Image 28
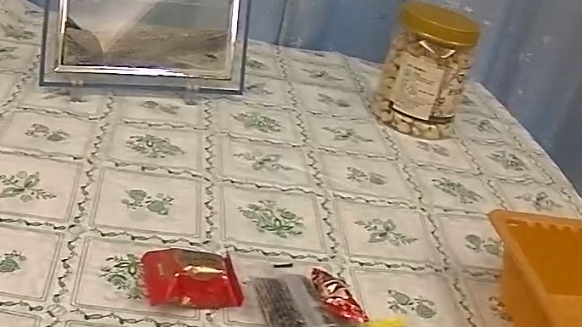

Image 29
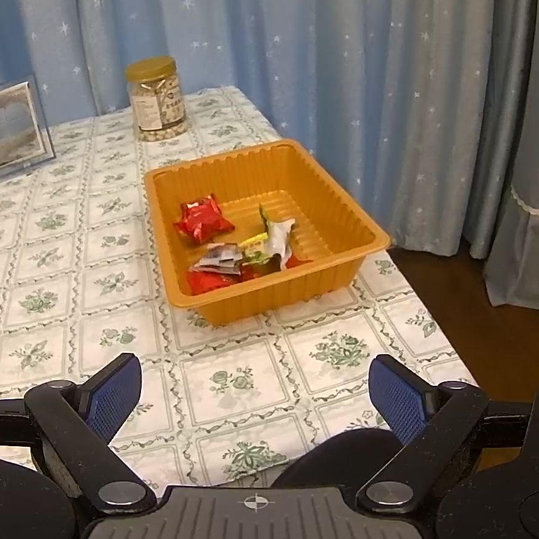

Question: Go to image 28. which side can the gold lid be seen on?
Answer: right

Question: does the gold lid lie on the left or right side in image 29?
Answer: left

